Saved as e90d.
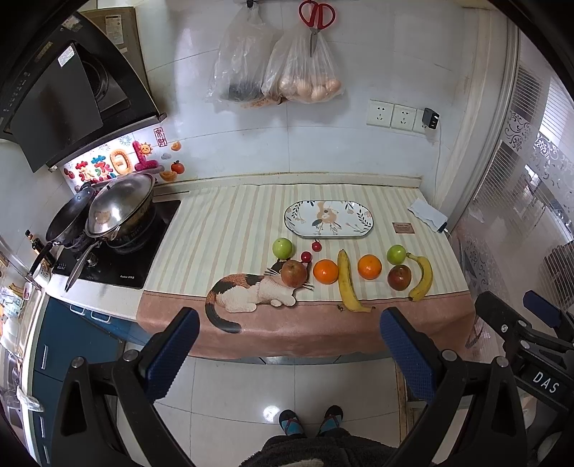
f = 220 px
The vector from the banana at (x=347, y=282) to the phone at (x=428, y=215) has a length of 44 centimetres.
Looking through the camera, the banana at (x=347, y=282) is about 52 centimetres away.
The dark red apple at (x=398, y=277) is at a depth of 50 centimetres.
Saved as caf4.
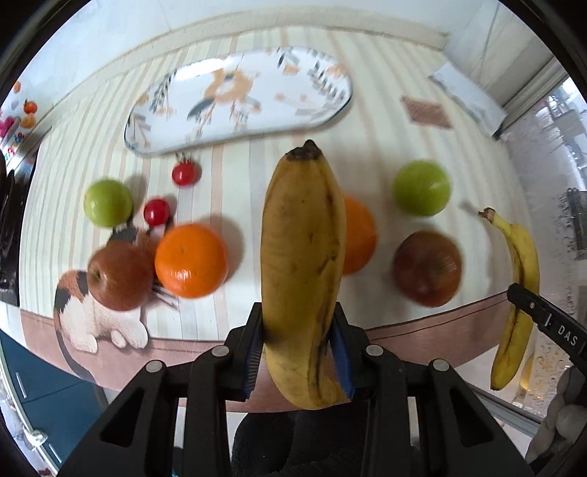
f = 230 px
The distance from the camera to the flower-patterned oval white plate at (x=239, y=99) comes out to 22 centimetres.
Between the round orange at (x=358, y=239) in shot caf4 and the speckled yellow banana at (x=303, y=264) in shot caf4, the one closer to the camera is the speckled yellow banana.
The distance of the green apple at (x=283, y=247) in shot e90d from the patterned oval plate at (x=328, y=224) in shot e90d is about 19 centimetres.
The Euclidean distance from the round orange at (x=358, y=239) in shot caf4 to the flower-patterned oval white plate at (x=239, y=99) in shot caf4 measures 21 centimetres.
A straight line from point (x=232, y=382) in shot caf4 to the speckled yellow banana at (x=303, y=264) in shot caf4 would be 5 centimetres long.
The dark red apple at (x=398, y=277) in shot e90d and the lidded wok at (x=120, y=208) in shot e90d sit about 84 centimetres from each other.
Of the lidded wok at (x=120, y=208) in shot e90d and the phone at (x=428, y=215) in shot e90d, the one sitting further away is the phone.
